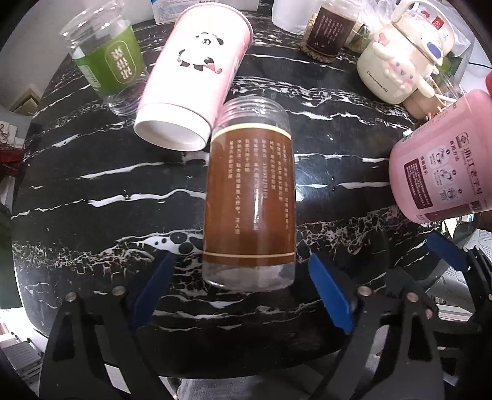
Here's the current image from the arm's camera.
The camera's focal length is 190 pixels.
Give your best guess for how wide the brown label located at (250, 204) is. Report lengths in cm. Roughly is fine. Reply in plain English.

The estimated width of the brown label located at (250, 204) is 5 centimeters.

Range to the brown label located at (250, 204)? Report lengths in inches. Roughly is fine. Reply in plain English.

From the viewpoint of this photo, the brown label located at (250, 204) is 4 inches away.

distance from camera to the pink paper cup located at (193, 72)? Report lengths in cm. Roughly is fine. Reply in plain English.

The pink paper cup located at (193, 72) lies at roughly 11 centimeters from the camera.

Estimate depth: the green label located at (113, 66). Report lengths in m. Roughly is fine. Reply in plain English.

From the lens, the green label located at (113, 66) is about 0.10 meters away.

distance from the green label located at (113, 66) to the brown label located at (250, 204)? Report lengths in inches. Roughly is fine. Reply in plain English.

Measured point to point, the green label located at (113, 66) and the brown label located at (250, 204) are 6 inches apart.

